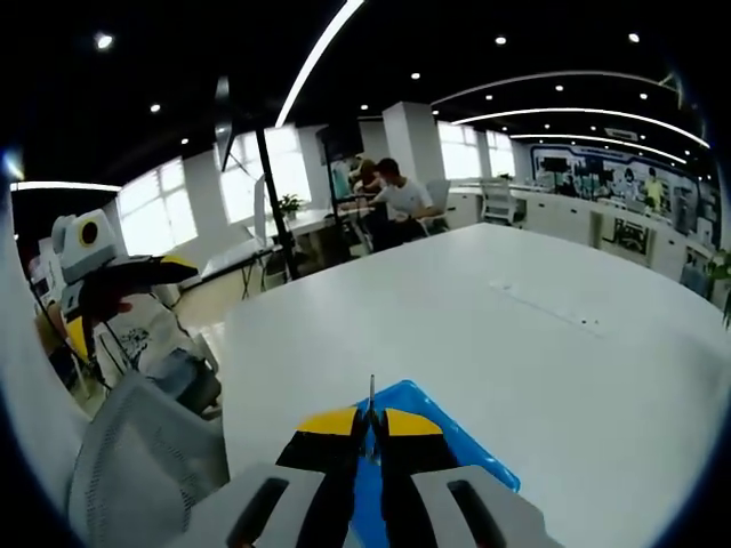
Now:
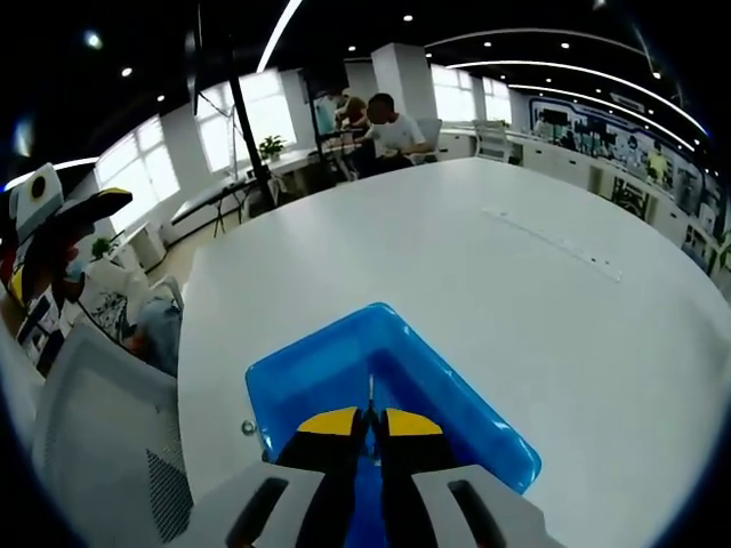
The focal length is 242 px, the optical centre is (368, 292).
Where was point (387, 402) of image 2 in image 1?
hidden
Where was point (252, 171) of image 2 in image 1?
[277, 237]
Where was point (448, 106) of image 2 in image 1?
[455, 163]
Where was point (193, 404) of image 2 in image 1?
[240, 452]
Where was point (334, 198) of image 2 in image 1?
[351, 271]
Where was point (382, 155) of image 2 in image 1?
[394, 219]
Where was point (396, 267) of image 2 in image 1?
[414, 345]
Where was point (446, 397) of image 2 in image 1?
[454, 446]
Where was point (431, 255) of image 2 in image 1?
[443, 333]
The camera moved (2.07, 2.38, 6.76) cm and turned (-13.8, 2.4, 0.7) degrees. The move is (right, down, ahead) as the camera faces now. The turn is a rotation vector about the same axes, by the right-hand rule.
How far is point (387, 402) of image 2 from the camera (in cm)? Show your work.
Match in image 1: hidden, so can't triangulate
Depth ≈ 17.5 cm
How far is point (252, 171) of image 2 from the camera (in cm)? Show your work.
Match in image 1: (277, 237)
Lens distortion: too large to triangulate
Depth ≈ 71.3 cm
